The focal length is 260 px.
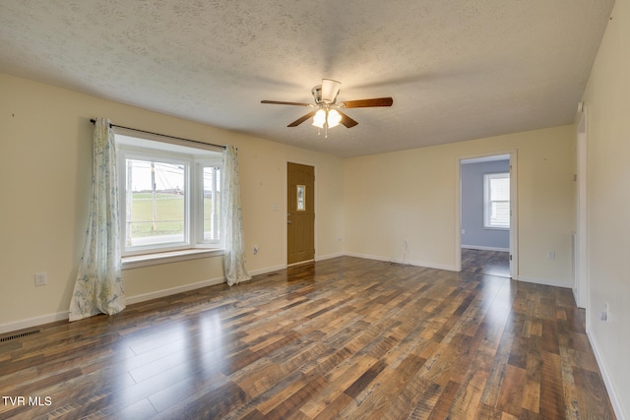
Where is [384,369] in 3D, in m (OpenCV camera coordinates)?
(0.52, 1.19, 1.98)

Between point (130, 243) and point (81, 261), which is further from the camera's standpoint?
point (130, 243)

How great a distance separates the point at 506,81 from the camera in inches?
103

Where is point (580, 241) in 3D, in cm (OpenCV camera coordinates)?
(320, 38, 319)

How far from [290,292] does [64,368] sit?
2344 mm

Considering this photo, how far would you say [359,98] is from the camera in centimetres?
304

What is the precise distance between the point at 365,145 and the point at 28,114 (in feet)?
15.4

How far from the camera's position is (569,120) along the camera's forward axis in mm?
3779

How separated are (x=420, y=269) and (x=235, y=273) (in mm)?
3463

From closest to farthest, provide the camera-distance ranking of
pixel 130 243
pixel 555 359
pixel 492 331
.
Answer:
1. pixel 555 359
2. pixel 492 331
3. pixel 130 243

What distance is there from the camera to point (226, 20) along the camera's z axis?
1790mm

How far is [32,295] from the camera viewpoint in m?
2.71

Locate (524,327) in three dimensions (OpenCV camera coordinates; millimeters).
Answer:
(2114, 1184, 2674)

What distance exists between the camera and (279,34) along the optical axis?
6.33 ft

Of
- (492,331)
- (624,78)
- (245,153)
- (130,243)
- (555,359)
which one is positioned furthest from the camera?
(245,153)

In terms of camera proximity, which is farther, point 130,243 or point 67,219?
point 130,243

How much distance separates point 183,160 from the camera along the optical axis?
14.1 feet

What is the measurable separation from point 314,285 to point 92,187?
309 cm

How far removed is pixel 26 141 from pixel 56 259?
124cm

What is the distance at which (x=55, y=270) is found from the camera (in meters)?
2.83

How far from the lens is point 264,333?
253cm

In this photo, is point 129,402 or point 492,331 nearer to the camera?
point 129,402

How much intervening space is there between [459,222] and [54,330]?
19.2 ft
